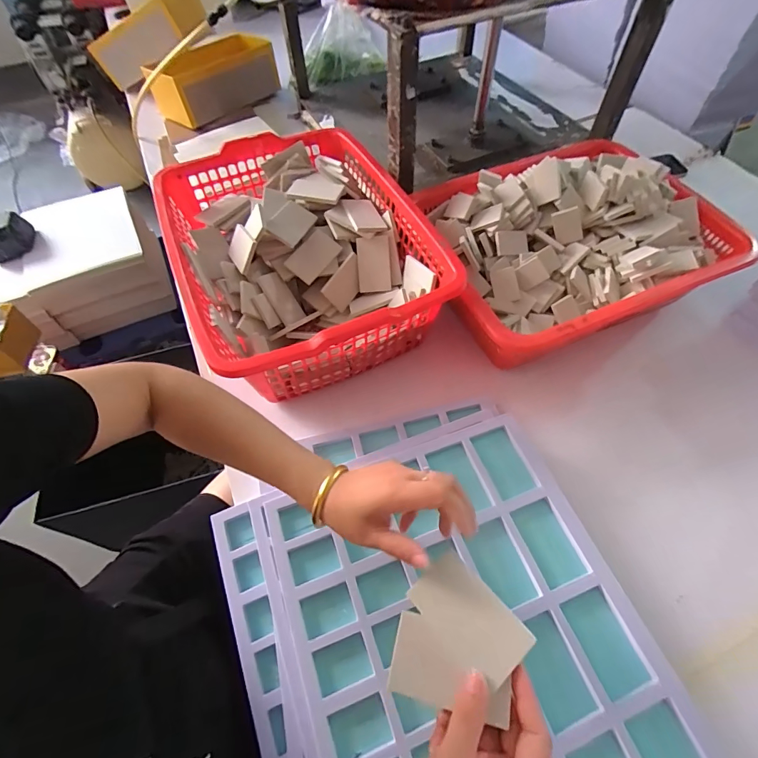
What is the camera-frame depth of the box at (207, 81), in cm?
109.2
